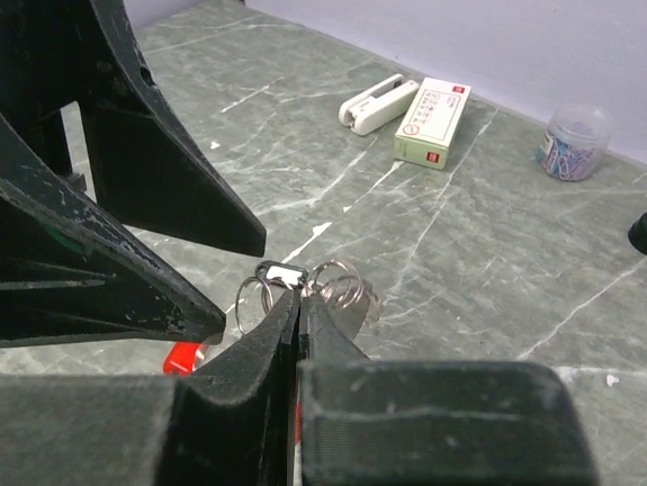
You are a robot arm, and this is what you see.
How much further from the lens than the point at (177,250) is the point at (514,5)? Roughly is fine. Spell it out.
Three inches.

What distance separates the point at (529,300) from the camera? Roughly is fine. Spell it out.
Fourteen inches.

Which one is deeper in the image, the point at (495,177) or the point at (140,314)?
The point at (495,177).

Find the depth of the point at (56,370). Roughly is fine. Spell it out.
Thirteen inches.

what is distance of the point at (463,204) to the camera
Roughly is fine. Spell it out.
Seventeen inches.

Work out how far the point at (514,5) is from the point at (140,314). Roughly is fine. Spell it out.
Twenty-one inches.

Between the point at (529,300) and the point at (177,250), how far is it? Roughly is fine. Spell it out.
Twelve inches.

